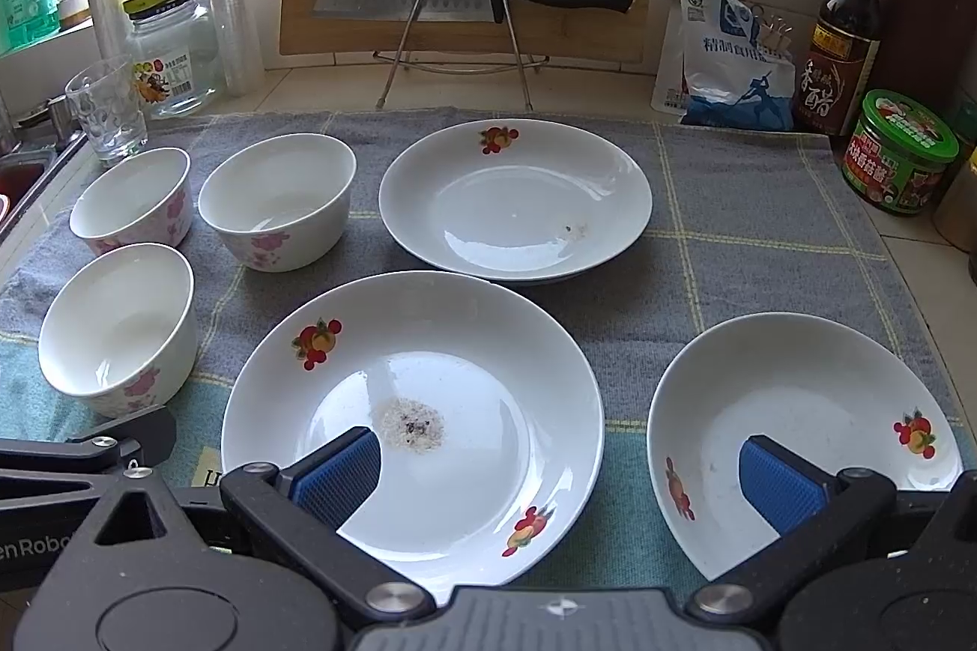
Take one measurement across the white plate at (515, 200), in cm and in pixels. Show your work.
Physical size ≈ 18.1 cm
Edge pixels: (379, 200), (651, 200)
Size in the image = 651 − 379 = 272 px
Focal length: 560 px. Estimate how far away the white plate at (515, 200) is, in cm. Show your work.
Distance = focal length × physical size / size in the image = 560 × 18.1 / 272 = 37.3 cm
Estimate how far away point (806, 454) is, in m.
0.28
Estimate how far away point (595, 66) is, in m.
0.59
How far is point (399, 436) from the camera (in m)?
0.27
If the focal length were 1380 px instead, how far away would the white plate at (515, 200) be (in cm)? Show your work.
Distance = focal length × physical size / size in the image = 1380 × 18.1 / 272 = 91.8 cm
